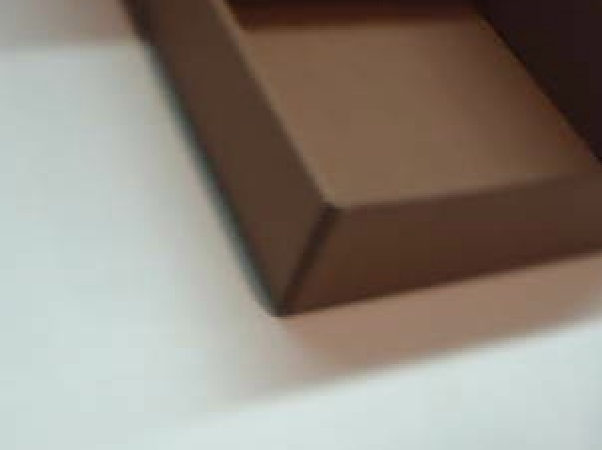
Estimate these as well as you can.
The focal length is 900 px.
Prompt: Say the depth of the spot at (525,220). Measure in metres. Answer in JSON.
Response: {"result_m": 0.358}

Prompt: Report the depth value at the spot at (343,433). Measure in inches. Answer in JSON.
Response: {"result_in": 12.3}

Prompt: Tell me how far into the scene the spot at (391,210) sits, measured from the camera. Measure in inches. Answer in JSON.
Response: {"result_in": 12.2}

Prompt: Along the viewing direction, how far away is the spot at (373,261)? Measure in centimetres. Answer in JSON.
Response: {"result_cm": 33.2}

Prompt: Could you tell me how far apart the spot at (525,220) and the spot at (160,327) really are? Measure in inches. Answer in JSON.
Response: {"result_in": 5.8}

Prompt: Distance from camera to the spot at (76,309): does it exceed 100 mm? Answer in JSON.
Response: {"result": true}

